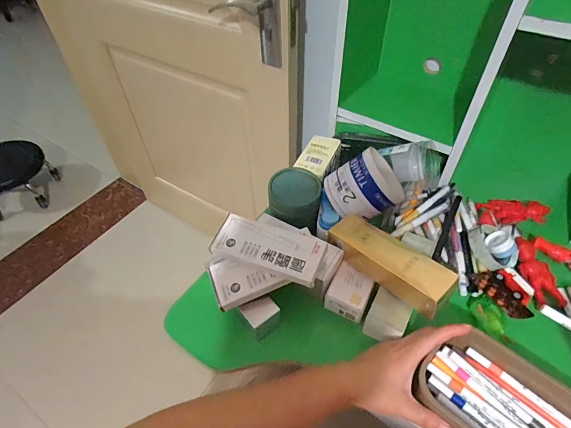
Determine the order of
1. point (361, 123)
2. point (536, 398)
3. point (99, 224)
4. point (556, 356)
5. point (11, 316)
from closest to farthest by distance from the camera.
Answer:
1. point (536, 398)
2. point (556, 356)
3. point (361, 123)
4. point (11, 316)
5. point (99, 224)

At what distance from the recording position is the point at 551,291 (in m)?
0.505

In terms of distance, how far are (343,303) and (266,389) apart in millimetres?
157

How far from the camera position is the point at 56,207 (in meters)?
1.656

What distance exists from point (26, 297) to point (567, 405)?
5.101ft

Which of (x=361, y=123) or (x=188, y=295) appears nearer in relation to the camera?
(x=188, y=295)

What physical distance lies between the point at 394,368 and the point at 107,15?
1242 millimetres

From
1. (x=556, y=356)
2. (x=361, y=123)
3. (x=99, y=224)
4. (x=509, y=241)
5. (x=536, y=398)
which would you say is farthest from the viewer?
(x=99, y=224)

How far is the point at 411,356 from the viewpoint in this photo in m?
0.402

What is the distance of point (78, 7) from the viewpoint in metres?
0.973

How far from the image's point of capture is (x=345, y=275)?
50.7cm

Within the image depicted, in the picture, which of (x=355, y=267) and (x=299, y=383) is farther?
(x=355, y=267)

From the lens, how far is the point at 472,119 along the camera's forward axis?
54.0cm

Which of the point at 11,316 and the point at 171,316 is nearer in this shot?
the point at 171,316

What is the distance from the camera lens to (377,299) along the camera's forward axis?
1.573 feet

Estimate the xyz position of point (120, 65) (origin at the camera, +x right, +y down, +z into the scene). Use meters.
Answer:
(-0.493, -0.443, 1.059)

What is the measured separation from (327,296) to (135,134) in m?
1.082

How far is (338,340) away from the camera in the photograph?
0.657 metres

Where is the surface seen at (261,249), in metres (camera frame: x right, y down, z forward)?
(-0.032, 0.047, 0.470)

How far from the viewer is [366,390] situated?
1.315 feet

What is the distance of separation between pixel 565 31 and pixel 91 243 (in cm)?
157.2

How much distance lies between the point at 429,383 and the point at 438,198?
1.022 feet

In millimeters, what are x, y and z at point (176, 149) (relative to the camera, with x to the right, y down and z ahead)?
(-441, -261, 1434)
